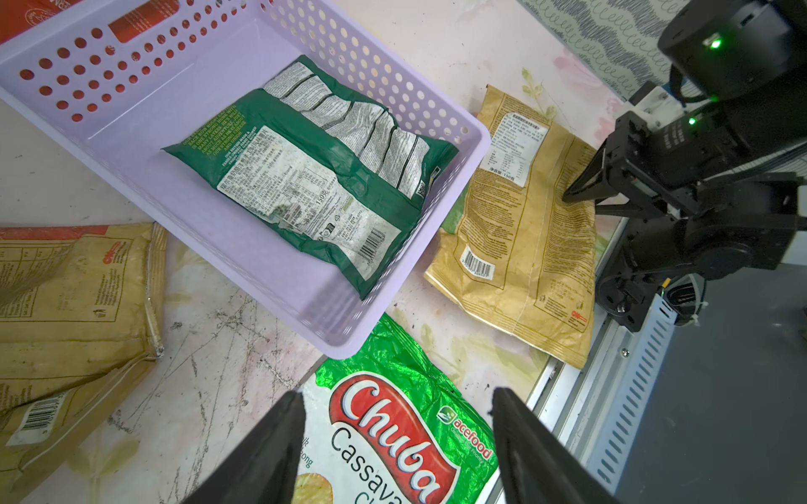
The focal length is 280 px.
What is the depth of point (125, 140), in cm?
29.0
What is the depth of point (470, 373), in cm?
31.0
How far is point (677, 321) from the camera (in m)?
0.388
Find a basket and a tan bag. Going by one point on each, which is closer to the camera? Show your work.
Basket: pixel (113, 97), depth ≈ 28.1 cm
Tan bag: pixel (511, 266), depth ≈ 32.9 cm
Compare the depths: 28.1 < 32.9
Closer to the camera: basket
